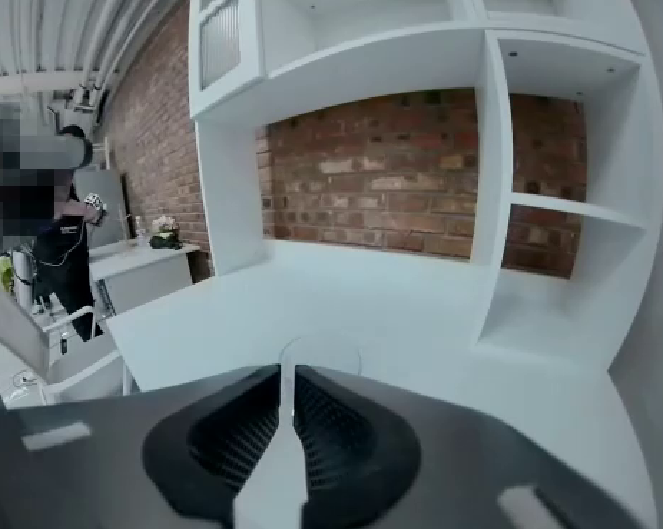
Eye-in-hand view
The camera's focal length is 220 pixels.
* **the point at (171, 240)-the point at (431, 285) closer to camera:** the point at (431, 285)
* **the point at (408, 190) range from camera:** 61 centimeters
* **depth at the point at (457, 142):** 50 centimeters
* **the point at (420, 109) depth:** 51 centimeters
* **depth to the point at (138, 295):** 82 centimeters
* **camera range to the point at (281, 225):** 85 centimeters
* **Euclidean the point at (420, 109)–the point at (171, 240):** 138 centimeters
